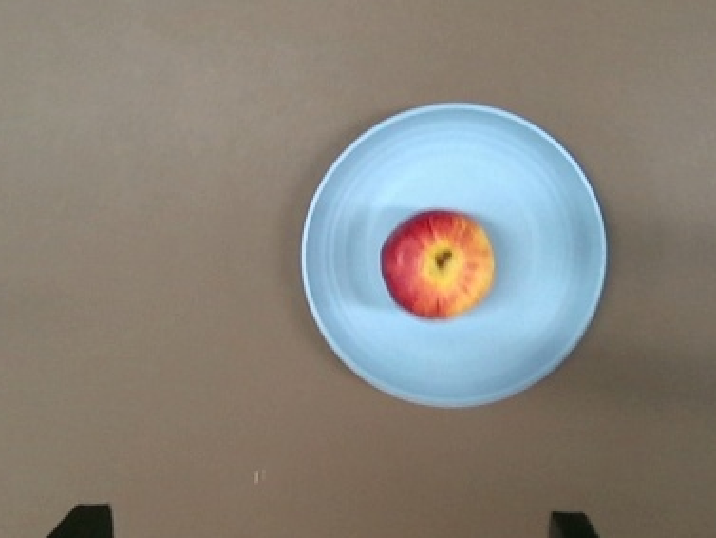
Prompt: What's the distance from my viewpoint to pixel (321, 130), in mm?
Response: approx. 500 mm

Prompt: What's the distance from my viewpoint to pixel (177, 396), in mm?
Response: approx. 532 mm

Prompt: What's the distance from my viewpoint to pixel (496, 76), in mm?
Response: approx. 490 mm

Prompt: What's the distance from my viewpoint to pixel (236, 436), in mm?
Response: approx. 535 mm

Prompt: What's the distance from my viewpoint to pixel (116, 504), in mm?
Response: approx. 547 mm

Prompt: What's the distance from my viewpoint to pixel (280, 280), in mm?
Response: approx. 516 mm

